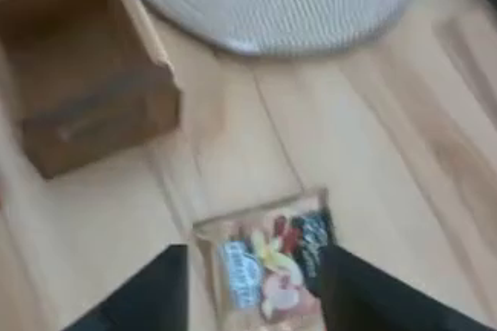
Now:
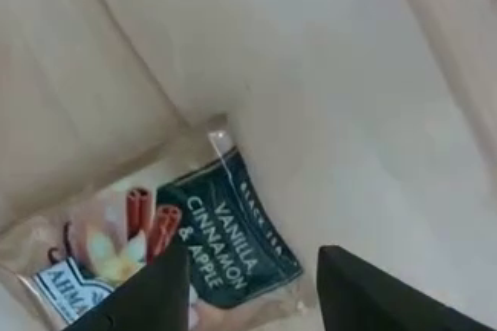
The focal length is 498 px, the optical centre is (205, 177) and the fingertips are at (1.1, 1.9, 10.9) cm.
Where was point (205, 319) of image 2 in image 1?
[307, 301]
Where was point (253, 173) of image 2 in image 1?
[336, 223]
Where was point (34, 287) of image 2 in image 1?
[220, 251]
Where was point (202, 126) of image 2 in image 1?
[314, 193]
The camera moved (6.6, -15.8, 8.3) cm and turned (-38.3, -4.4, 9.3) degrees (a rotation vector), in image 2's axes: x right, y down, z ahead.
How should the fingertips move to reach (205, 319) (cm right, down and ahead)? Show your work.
Match in image 1: (307, 301)
Lens distortion: small
Without the rotation = (307, 301) rotated by (38.3, 4.4, -9.3) degrees = (349, -72)
Shift in y = -72 - 319 = -391 px
Pixels from centre = -72 - 177 = -249 px
Depth = (focal length * move down - pixels from centre * move ahead) / shift = (498 * (-15.8) - (-249) * 8.3) / (-391) = (-7868.4 - (-2066.7)) / (-391) = -5801.7 / (-391) = 14.8 cm
Right of the camera = (x - centre x) * depth / focal length = (205 - 205) * 14.8 / 498 = 0.0 cm
Down from the camera = (y - centre y) * depth / focal length = (319 - 177) * 14.8 / 498 = 4.2 cm
Offset = (right, down, depth) - fingertips = (0.0, 4.2, 14.8) - (1.1, 1.9, 10.9) = (-1.1, 2.3, 3.9) cm
Is that point where the fingertips would close? no
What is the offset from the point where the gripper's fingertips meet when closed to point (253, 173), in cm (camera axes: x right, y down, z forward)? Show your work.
Match in image 1: (336, 223)
Lens distortion: small
Without the rotation = (336, 223) rotated by (38.3, 4.4, -9.3) degrees = (386, -183)
Shift in y = -183 - 173 = -356 px
Pixels from centre = -183 - 177 = -360 px
Depth = (focal length * move down - pixels from centre * move ahead) / shift = (498 * (-15.8) - (-360) * 8.3) / (-356) = (-7868.4 - (-2988)) / (-356) = -4880.4 / (-356) = 13.7 cm
Right of the camera = (x - centre x) * depth / focal length = (253 - 205) * 13.7 / 498 = 1.3 cm
Down from the camera = (y - centre y) * depth / focal length = (173 - 177) * 13.7 / 498 = -0.1 cm
Offset = (right, down, depth) - fingertips = (1.3, -0.1, 13.7) - (1.1, 1.9, 10.9) = (0.2, -2.0, 2.8) cm
Is that point where the fingertips would close? no
